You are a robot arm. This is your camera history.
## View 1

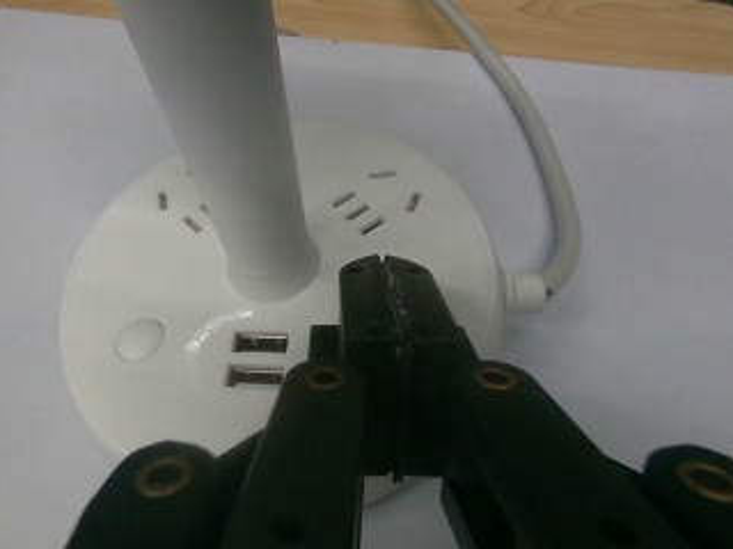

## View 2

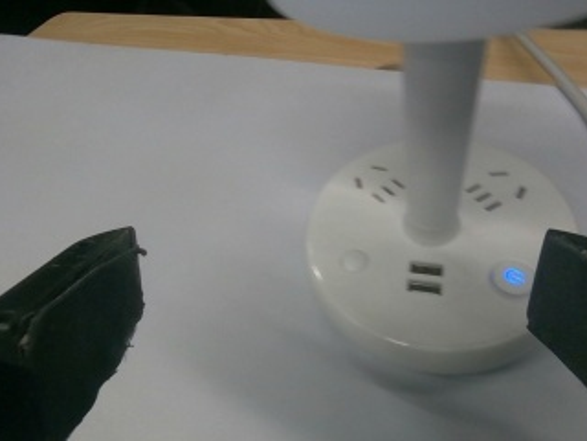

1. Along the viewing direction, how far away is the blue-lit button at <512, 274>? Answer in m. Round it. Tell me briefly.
About 0.16 meters.
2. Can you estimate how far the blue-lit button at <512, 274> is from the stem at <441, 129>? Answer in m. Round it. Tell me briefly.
About 0.07 meters.
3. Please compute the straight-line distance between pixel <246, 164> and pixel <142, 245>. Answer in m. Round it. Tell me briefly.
Best guess: 0.09 meters.
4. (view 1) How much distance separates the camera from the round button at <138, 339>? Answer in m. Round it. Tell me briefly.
Roughly 0.12 meters.
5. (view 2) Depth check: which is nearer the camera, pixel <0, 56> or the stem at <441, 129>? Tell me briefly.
It's the stem at <441, 129>.
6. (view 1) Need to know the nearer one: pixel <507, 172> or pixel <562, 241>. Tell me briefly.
That's pixel <562, 241>.
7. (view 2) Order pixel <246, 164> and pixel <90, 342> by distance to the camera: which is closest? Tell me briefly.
It's pixel <90, 342>.
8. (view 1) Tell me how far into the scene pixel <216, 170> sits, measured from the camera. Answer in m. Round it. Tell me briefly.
Close to 0.09 meters.
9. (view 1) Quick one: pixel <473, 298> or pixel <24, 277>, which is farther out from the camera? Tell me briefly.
Pixel <24, 277> is further.
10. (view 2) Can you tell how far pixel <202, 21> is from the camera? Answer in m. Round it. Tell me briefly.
About 0.46 meters from the camera.
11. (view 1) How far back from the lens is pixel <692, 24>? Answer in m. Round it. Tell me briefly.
Somewhere near 0.27 meters.
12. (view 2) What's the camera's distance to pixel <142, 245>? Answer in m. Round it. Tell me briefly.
Its depth is about 0.25 meters.
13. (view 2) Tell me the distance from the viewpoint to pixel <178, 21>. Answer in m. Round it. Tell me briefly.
It's about 0.48 meters away.
